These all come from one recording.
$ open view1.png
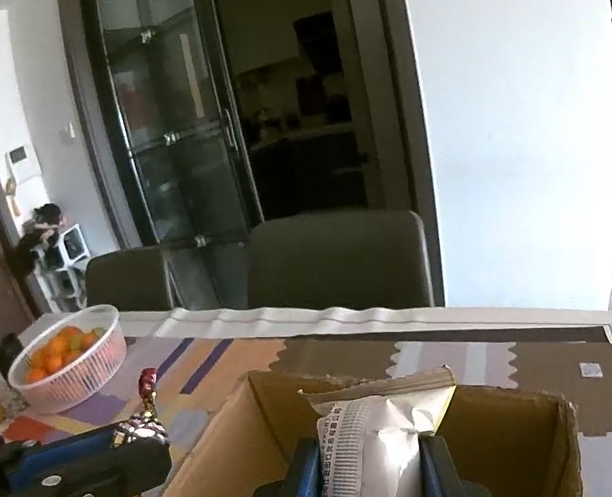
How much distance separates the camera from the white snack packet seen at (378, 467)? 3.6 inches
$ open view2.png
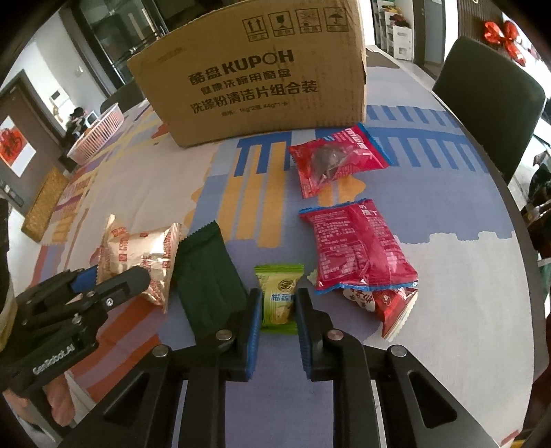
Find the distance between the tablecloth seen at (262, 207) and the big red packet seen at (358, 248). 3.6 inches
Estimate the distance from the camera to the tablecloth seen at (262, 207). 6.7 inches
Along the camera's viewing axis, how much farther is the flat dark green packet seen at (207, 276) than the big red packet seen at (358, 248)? 1.6 inches
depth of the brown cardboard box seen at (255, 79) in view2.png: 6.1 inches
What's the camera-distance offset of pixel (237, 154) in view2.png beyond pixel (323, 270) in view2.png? 4.3 inches
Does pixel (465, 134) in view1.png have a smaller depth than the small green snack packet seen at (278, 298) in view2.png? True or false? False
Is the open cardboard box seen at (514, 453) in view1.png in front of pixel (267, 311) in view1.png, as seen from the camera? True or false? True
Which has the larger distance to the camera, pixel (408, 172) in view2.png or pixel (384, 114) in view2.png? Pixel (384, 114) in view2.png
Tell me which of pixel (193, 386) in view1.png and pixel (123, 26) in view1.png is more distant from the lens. Pixel (123, 26) in view1.png
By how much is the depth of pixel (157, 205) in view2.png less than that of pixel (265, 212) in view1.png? 61.3 inches
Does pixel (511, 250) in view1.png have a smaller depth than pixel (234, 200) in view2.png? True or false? False
